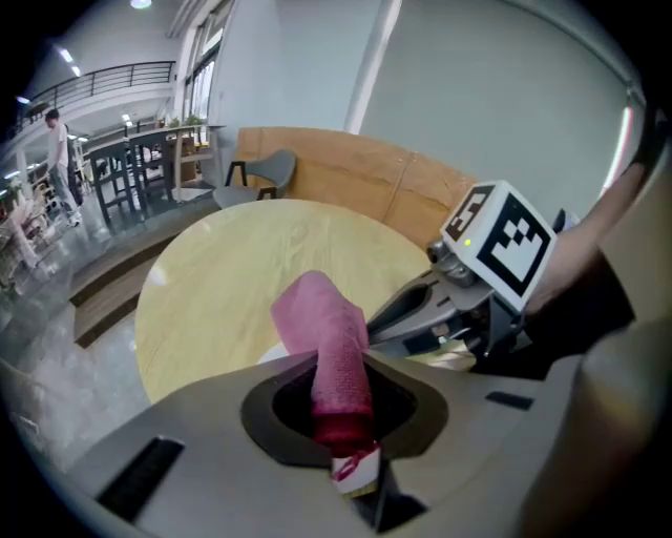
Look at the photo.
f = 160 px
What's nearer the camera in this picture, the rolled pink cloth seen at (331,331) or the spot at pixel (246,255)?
rolled pink cloth seen at (331,331)

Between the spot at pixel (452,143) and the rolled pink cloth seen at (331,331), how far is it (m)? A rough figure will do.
1.20

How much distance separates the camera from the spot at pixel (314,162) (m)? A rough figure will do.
0.95

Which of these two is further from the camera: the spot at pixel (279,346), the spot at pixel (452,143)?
spot at pixel (452,143)

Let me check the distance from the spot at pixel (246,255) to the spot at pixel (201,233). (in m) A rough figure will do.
0.12

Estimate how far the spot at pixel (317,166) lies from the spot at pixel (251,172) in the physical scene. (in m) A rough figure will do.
0.59

